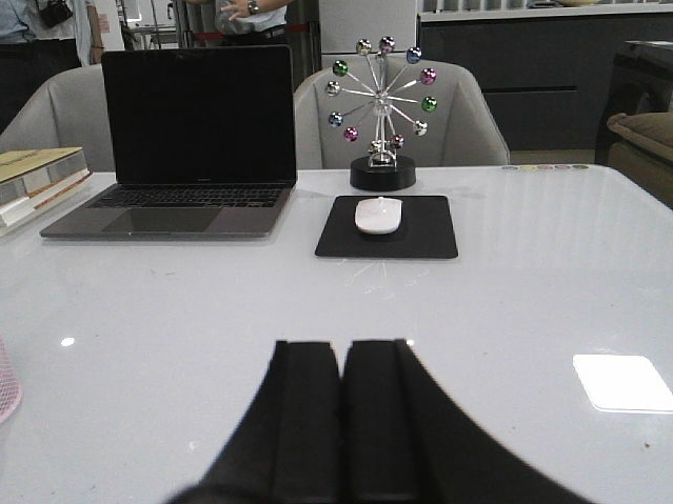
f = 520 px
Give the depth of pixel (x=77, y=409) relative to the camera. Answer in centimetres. 38.2
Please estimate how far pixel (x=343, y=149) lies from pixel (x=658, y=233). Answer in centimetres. 58.7
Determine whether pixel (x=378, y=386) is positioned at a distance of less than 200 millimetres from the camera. Yes
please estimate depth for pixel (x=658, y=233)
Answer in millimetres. 606
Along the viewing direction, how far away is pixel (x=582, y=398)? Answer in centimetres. 36.9
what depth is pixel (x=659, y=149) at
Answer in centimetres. 128.7
